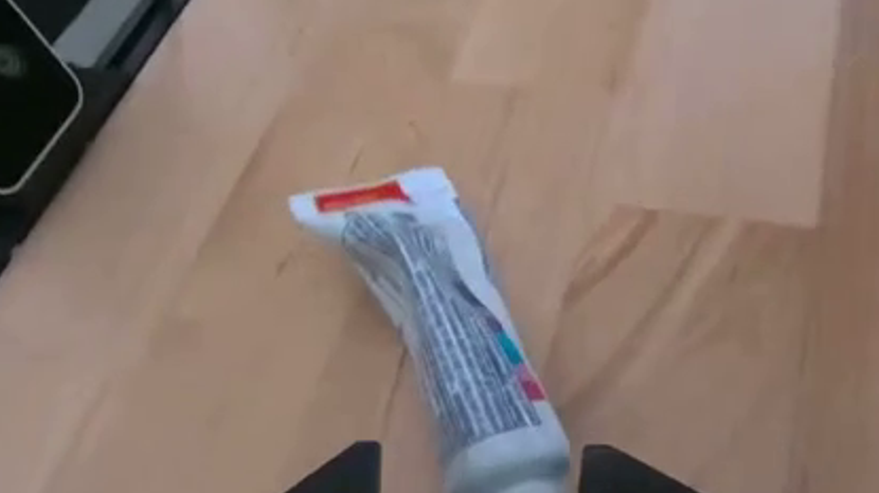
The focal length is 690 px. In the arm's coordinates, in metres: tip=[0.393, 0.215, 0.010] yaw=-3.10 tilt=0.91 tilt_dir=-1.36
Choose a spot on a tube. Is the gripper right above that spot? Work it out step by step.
Tube: pixel (450, 364)
Going straight down, the gripper lands at: (495, 467)
Error right in the image ≈ -0.006 m
Error up in the image ≈ 0.019 m
Image right, in the arm's axes = (cos(yaw), sin(yaw)) = (cos(-3.10), sin(-3.10)) = (-0.999, -0.042)
Image up, in the arm's axes = (-sin(yaw), cos(yaw)) = (0.042, -0.999)
Move = error right × image right + error up × image up = -0.006 × (-0.999, -0.042) + 0.019 × (0.042, -0.999) = (0.007, -0.019) m
Goal = tip + move = (0.393, 0.215) + (0.007, -0.019) = (0.400, 0.196) m
Length of the move = √(0.007² + (-0.019)²) = 0.02025 m
Lined up (within 0.02 m)? 0.02025 ≥ 0.02, so no
